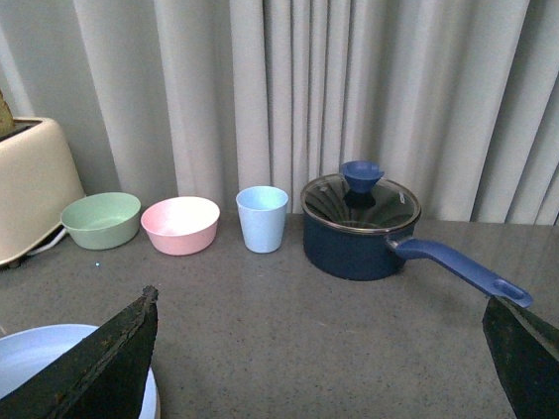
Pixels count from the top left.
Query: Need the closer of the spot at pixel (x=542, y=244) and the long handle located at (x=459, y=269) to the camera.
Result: The long handle located at (x=459, y=269) is nearer the lens.
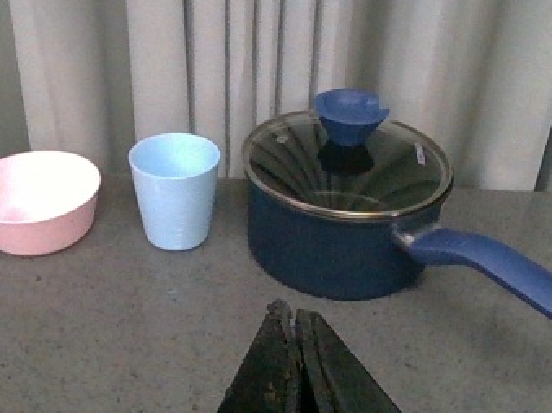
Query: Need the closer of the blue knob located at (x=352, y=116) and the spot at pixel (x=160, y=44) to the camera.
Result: The blue knob located at (x=352, y=116) is nearer the lens.
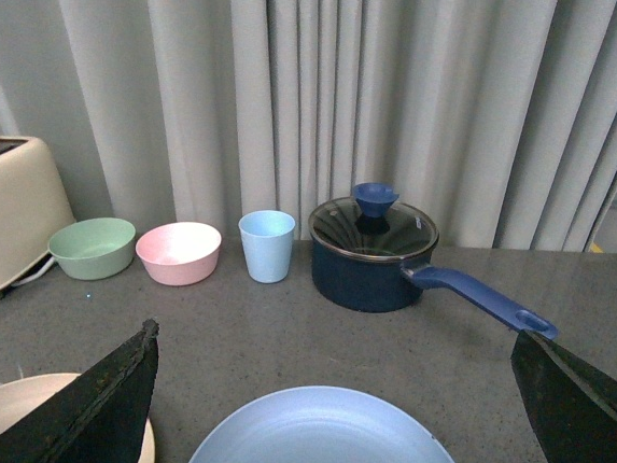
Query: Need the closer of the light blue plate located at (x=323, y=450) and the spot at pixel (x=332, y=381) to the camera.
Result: The light blue plate located at (x=323, y=450) is nearer the lens.
